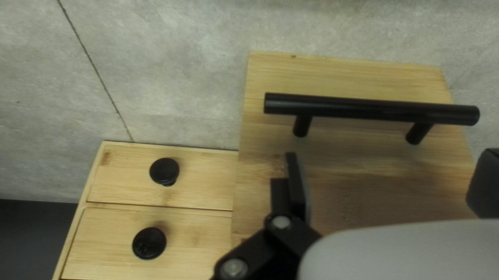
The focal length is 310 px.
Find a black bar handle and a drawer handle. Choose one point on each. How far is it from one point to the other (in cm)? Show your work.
Black bar handle: pixel (304, 106), depth ≈ 18.3 cm
Drawer handle: pixel (164, 168), depth ≈ 34.2 cm
Gap in the image plane ≈ 14.5 cm
Depth gap = 34.2 − 18.3 = 15.9 cm
Distance = √(gap in the image plane² + depth gap²) = √(14.5² + 15.9²) = 21.5 cm
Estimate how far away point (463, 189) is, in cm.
19.6
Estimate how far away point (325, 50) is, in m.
0.242
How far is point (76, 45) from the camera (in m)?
0.247
